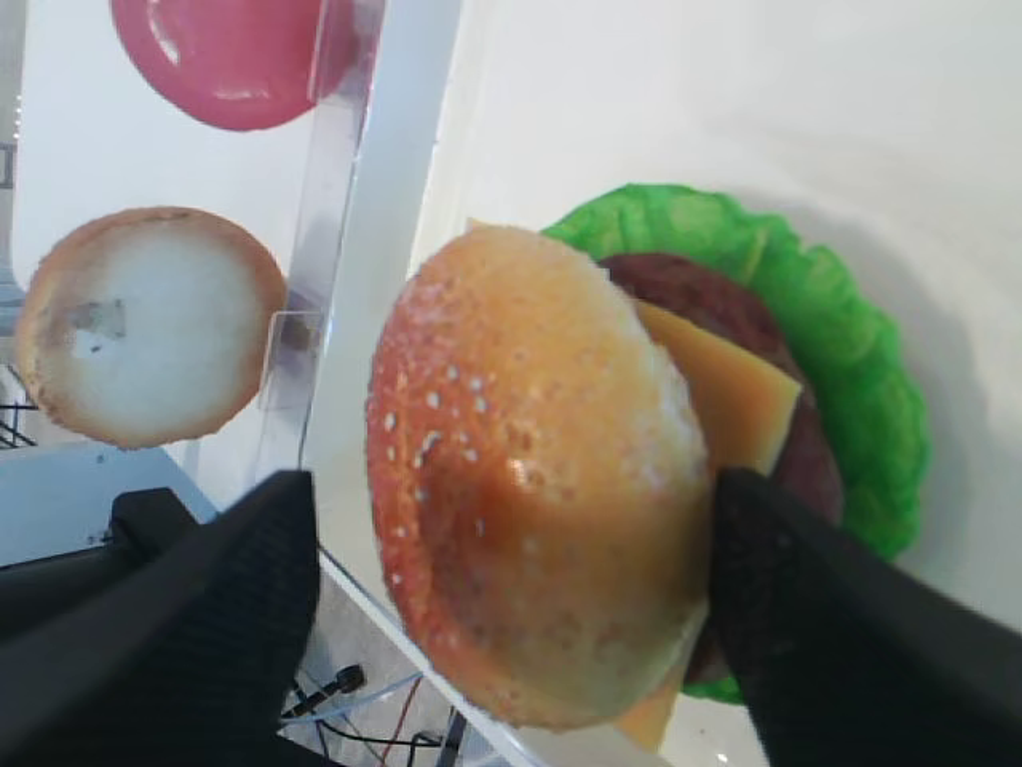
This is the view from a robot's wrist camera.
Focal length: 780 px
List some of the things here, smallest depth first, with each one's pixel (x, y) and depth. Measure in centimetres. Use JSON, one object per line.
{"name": "yellow cheese slice", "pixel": [744, 406], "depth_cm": 13.8}
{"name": "green lettuce leaf", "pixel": [874, 416], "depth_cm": 14.8}
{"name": "brown burger patty", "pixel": [711, 301], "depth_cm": 14.9}
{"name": "red tomato slice", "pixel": [230, 64], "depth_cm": 26.3}
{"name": "bottom burger bun", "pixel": [139, 328], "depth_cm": 28.5}

